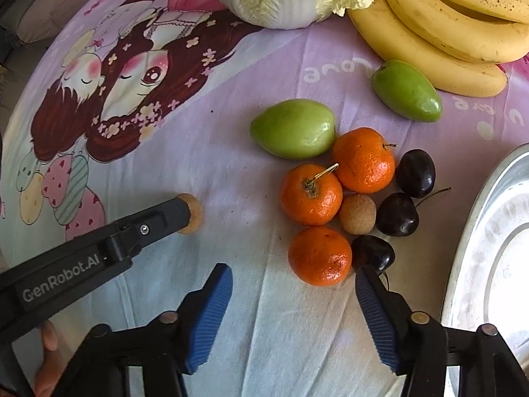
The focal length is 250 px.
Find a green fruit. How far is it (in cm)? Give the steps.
Location: (293, 134)
Edge pixels: (249, 129), (336, 129)
Apparent size = 336 - 249 = 87 px
Real size ~ 5.5 cm
Depth = focal length * real size / apparent size = 250 * 5.5 / 87 = 15.8 cm
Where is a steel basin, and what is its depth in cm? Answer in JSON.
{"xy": [471, 240], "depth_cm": 12.1}
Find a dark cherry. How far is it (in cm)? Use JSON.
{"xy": [373, 253], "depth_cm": 13.9}
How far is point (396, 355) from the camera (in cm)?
6.2
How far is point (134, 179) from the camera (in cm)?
17.8
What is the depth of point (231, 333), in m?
0.154
